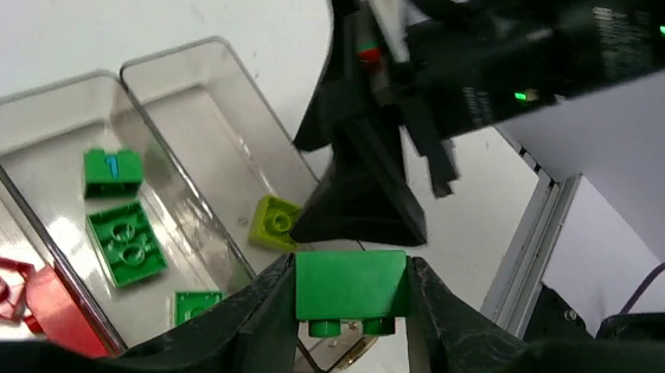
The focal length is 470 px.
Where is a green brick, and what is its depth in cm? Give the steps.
Position in the image: (127, 245)
Edge pixels: (112, 210), (142, 280)
Size in the image = √((142 - 112)² + (280 - 210)²) = 76 px
Real size ≈ 4.9 cm
Distance from the camera = focal length · real size / size in the image = 470 · 4.9 / 76 = 30.3 cm
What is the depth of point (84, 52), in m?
0.33
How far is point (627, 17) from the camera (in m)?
0.17
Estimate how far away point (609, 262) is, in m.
0.59
